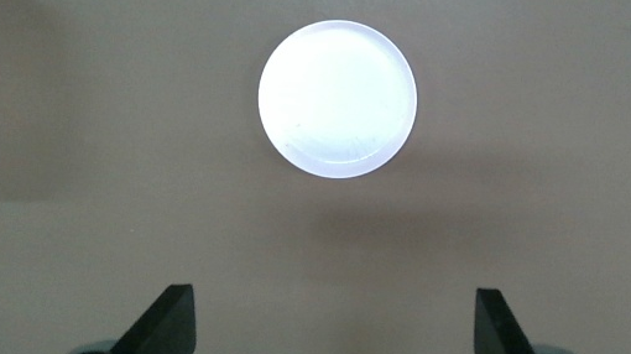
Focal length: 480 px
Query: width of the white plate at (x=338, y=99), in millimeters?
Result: 186
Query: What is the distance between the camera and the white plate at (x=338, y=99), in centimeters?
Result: 57.0
